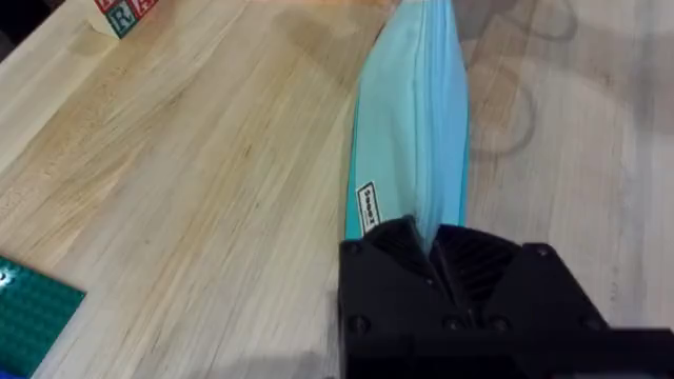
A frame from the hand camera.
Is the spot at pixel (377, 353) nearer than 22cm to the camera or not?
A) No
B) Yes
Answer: B
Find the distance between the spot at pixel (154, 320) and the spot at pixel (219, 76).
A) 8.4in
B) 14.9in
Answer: A
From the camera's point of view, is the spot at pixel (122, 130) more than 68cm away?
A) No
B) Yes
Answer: A
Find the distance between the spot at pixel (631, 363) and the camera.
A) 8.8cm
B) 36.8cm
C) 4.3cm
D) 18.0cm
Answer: A
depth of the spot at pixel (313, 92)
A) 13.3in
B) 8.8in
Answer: A
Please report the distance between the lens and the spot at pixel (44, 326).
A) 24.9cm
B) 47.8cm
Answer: A
